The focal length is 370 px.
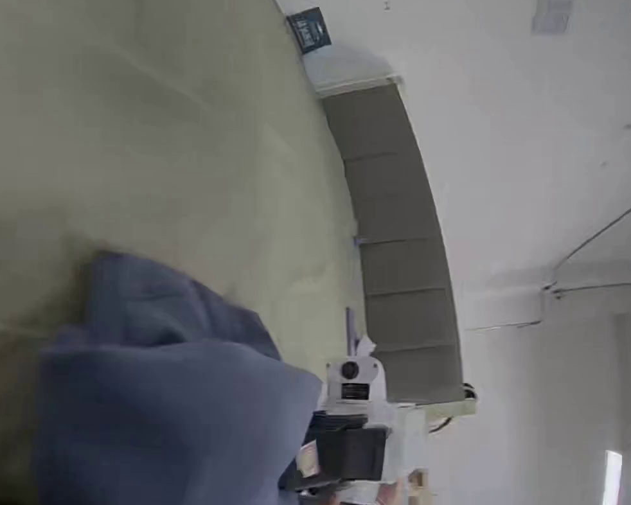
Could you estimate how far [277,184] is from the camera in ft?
1.242

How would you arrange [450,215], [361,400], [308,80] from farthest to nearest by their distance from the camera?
[450,215], [308,80], [361,400]

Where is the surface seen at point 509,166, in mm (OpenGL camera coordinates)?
(1193, 580, -2076)

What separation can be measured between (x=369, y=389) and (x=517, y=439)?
5.297m

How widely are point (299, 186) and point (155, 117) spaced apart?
13.64 inches

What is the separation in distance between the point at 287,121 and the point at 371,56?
3.169 ft

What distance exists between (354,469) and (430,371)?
0.852 meters

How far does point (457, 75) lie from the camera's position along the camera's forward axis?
137.8cm

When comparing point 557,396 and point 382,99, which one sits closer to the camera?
point 382,99

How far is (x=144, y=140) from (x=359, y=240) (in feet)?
3.116

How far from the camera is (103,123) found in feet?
0.385

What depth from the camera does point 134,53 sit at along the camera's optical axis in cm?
14.6

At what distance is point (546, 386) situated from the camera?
4.358 m

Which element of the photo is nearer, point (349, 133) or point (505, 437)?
point (349, 133)

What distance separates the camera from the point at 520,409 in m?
4.308

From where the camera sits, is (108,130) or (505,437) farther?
(505,437)

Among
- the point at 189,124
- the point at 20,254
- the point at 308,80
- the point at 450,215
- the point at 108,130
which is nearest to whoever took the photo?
the point at 20,254

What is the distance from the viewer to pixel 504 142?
184.7 cm

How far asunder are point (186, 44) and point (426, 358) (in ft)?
3.184

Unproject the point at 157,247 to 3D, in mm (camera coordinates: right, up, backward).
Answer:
(-65, 4, -142)

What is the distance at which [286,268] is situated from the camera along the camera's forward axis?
34.9cm

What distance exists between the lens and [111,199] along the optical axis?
11.6 cm

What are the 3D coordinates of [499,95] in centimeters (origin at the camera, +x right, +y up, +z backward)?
(84.5, 74.6, -148.4)
